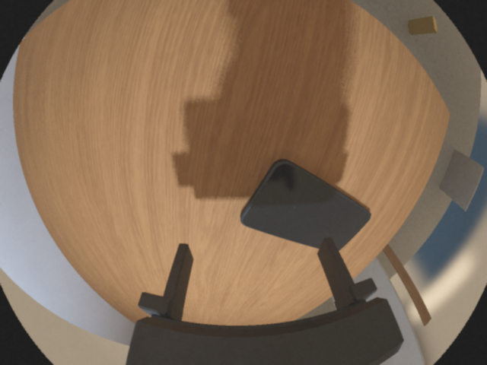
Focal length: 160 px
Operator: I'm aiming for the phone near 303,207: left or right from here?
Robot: right
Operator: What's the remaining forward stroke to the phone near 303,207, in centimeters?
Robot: around 4.6 cm
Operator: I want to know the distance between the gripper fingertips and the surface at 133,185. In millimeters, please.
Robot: around 129 mm
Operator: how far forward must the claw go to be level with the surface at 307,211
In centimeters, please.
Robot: around 4.6 cm
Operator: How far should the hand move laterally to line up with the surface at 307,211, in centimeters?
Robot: right 5.2 cm
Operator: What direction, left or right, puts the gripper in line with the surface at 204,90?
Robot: left
